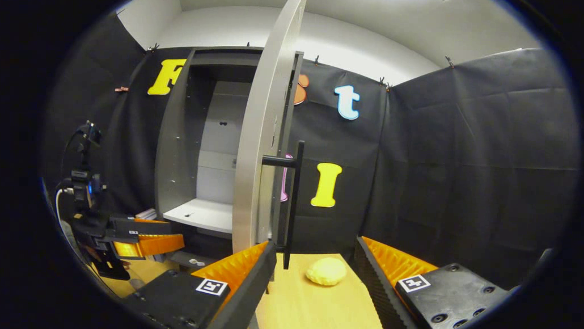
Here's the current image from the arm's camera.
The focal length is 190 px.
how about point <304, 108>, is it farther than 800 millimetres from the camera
yes

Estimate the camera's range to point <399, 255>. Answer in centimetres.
about 9.3 centimetres

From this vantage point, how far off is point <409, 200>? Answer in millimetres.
about 949 millimetres

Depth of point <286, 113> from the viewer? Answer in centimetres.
about 50.9 centimetres

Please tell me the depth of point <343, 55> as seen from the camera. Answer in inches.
about 62.2 inches

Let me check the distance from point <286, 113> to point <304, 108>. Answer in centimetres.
about 70.8 centimetres

